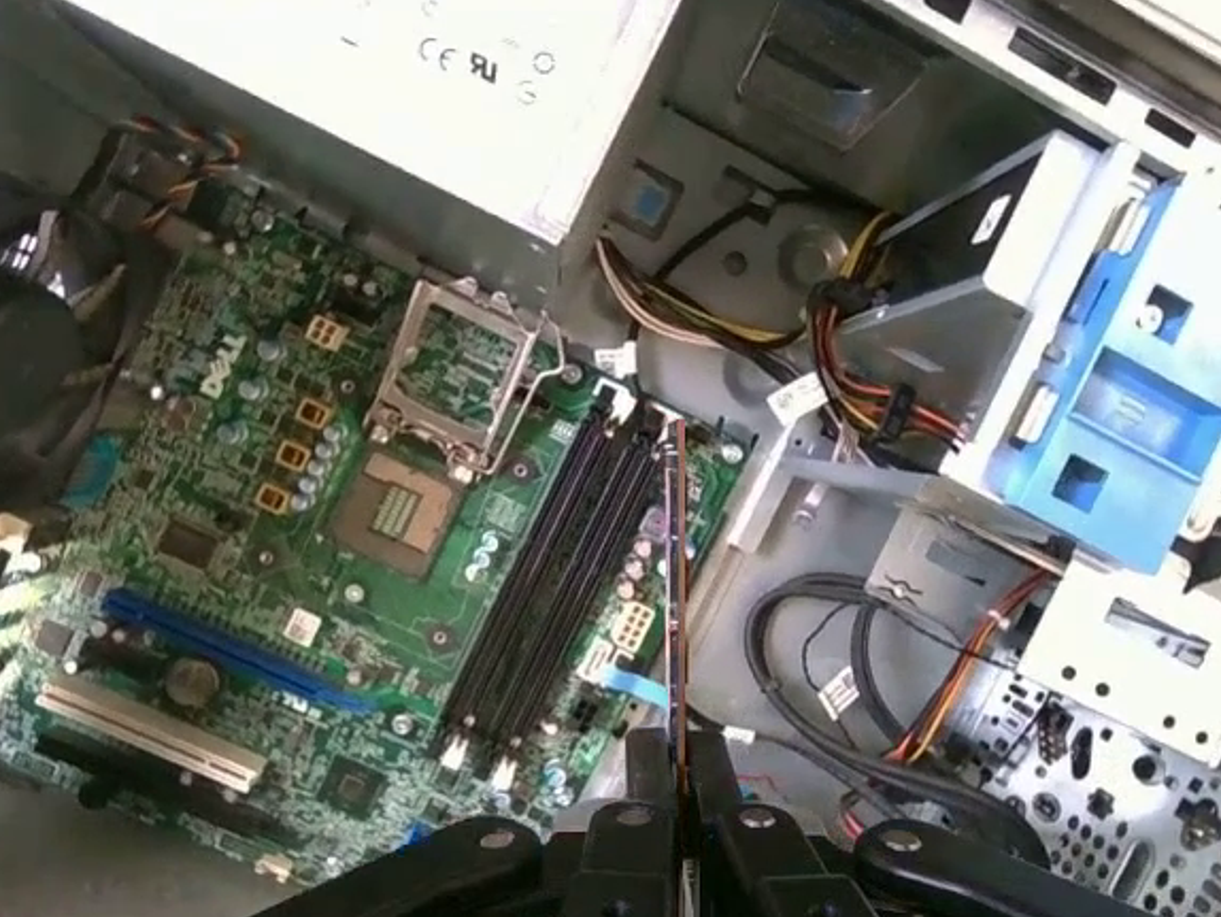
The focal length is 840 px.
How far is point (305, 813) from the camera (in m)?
0.34
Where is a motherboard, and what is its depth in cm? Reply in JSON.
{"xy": [335, 609], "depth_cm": 33.5}
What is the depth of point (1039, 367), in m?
0.20
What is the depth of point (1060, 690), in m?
0.21
